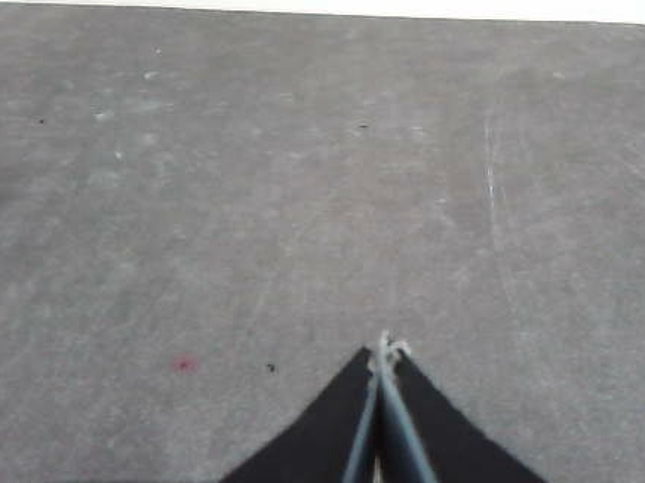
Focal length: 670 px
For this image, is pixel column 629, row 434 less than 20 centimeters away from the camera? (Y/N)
N
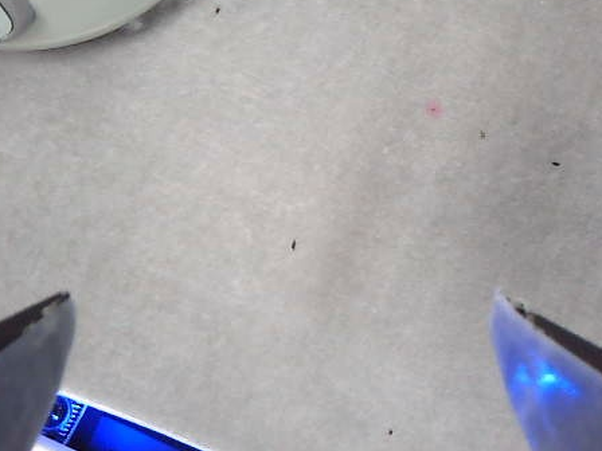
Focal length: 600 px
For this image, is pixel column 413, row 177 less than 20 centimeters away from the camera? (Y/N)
N
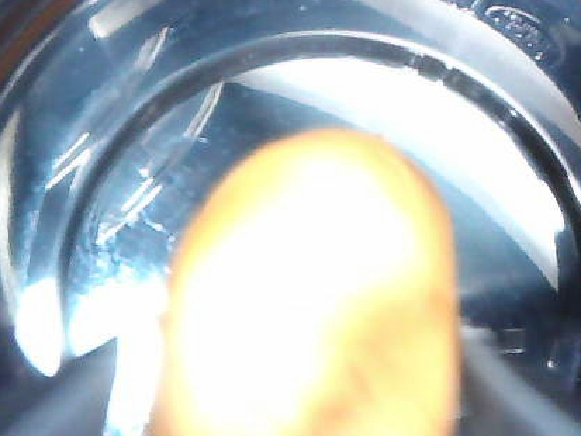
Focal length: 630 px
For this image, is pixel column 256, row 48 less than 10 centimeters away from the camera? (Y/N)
N
